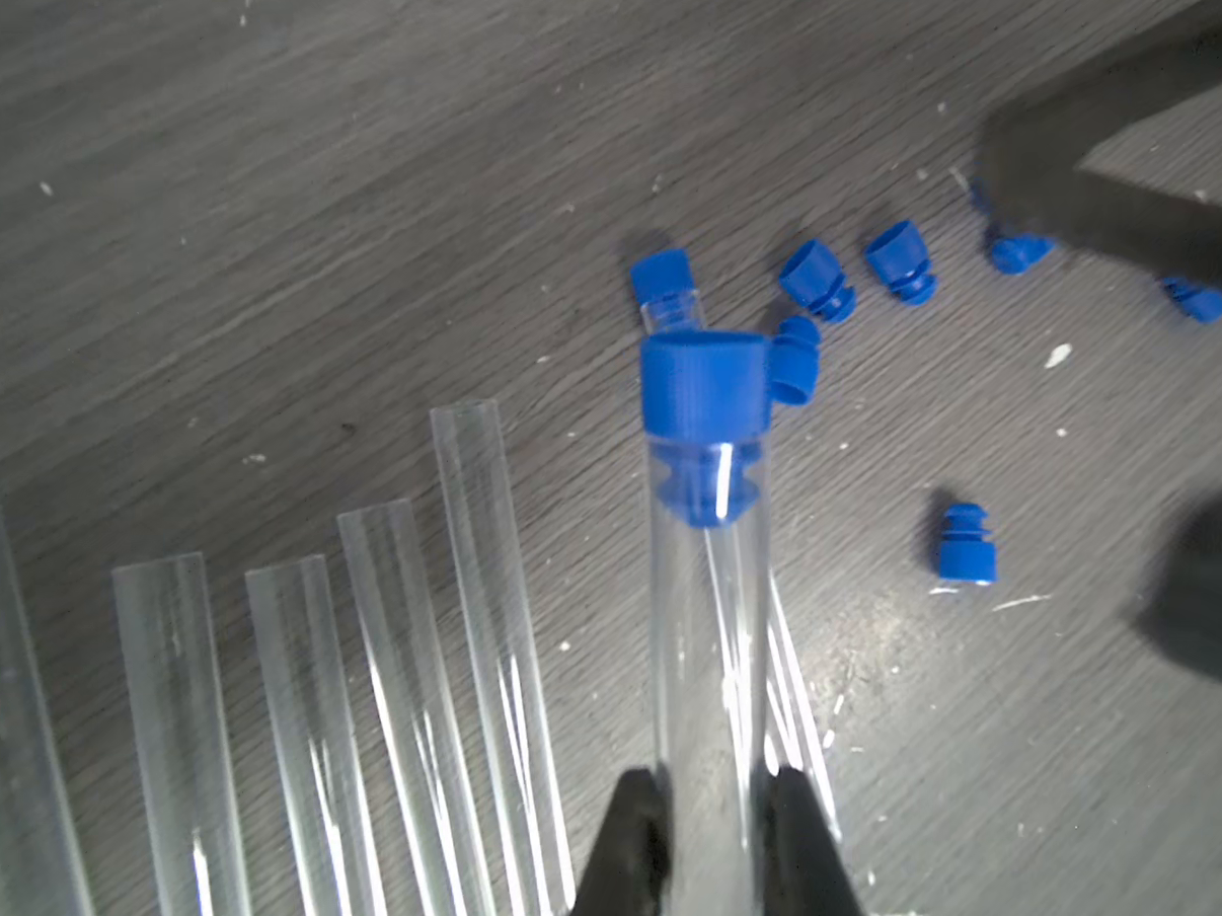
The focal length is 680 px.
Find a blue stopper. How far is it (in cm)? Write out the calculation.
Pixel: (814, 277)
Edge pixels: (792, 256), (850, 314)
Size in pixels = sqrt((850 - 792)^2 + (314 - 256)^2) = 82 px
Physical size ≈ 2.2 cm
Depth = focal length * physical size / size in pixels = 680 * 2.2 / 82 = 18.2 cm
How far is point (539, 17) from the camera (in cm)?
17.9
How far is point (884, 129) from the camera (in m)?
0.20
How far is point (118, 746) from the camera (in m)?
0.15
